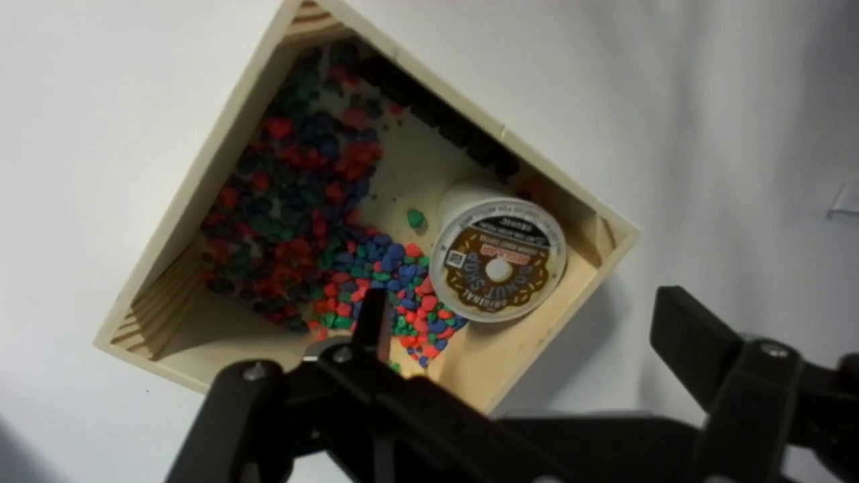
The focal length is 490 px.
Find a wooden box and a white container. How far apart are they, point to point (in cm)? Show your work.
Wooden box: pixel (177, 329), depth ≈ 18.4 cm
White container: pixel (499, 247), depth ≈ 17.5 cm
Difference in the image plane ≈ 12.3 cm
Depth difference = 18.4 - 17.5 = 0.9 cm
Straight-line distance = sqrt(difference in the image plane^2 + depth difference^2) = sqrt(12.3^2 + 0.9^2) = 12.3 cm
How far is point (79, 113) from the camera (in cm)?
19.1
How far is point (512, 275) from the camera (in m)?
0.181
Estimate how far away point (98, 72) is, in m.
0.186
